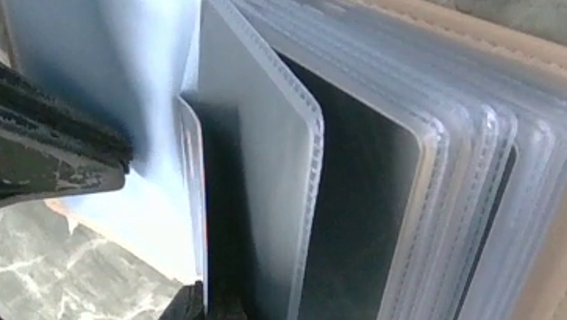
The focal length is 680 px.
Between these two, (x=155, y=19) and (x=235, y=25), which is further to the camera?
(x=155, y=19)

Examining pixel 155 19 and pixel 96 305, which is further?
pixel 96 305

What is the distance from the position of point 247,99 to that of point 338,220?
0.027 metres

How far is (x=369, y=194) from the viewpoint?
0.349 ft

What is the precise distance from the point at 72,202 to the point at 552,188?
0.527 ft

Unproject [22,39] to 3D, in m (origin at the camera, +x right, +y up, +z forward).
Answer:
(-0.067, 0.031, 0.172)

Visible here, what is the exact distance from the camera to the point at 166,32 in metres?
0.156

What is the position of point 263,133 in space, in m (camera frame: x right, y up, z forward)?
(-0.004, 0.004, 0.117)

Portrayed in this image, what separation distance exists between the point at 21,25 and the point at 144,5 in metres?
0.037

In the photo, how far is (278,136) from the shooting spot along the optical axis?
0.110 m

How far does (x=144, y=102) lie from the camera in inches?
6.74

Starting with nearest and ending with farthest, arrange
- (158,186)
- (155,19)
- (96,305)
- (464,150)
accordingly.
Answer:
(464,150) → (155,19) → (158,186) → (96,305)

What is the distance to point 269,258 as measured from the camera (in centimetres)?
11.9

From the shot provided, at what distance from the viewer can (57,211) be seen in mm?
235

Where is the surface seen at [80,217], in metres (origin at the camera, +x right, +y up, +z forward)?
(-0.070, -0.020, 0.226)

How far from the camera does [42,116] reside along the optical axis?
0.165 meters

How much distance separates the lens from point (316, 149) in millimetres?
100

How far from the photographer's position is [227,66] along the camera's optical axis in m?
0.130

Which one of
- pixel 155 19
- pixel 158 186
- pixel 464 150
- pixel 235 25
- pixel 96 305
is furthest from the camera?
pixel 96 305

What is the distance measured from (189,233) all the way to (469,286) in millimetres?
90

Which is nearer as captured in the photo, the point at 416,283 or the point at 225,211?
the point at 416,283

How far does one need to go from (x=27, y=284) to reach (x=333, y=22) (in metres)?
0.207

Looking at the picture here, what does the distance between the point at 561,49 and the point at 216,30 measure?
62 mm
